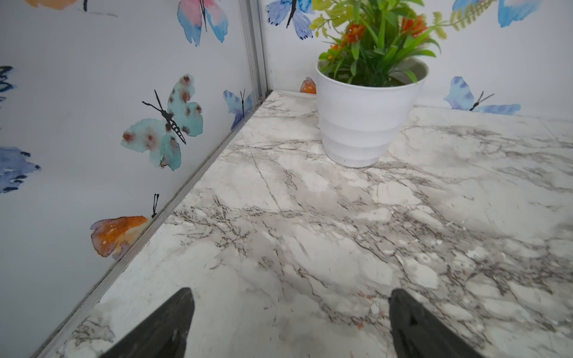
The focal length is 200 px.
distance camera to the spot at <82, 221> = 24.4 cm
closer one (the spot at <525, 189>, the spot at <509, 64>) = the spot at <525, 189>
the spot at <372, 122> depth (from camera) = 22.3 cm
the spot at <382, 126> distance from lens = 22.8 cm
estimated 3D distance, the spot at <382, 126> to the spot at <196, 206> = 24.3 cm
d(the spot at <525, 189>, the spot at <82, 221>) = 55.5 cm
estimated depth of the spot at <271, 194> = 26.5 cm
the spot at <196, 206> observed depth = 25.8 cm
